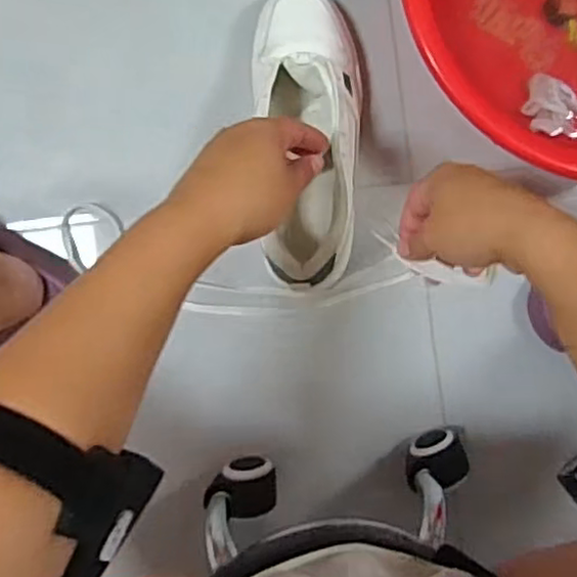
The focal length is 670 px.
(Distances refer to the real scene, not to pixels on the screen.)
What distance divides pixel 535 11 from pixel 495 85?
0.098 metres

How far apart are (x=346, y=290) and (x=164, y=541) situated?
291 millimetres

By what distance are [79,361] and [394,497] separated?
0.436m

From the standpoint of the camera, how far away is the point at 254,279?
0.685 metres

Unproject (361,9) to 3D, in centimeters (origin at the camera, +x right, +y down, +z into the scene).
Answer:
(7.8, -29.6, 66.6)

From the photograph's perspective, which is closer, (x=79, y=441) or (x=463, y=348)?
(x=79, y=441)

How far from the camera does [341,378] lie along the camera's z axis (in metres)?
0.705

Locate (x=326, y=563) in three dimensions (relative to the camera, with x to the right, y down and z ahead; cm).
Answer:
(2.7, 15.9, 43.0)

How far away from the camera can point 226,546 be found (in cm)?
57.8

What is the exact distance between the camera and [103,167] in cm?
68.3

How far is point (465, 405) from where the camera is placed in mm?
689

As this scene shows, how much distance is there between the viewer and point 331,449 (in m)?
0.700

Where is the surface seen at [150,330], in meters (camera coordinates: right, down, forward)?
(-0.062, 0.017, 0.338)

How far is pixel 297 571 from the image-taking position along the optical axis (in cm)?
42.7

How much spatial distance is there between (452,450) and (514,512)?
8.8 cm

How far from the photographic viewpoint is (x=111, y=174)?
68.4 centimetres

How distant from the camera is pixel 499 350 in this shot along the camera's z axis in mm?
664

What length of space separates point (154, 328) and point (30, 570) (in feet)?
0.342

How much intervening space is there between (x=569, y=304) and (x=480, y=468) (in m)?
0.395
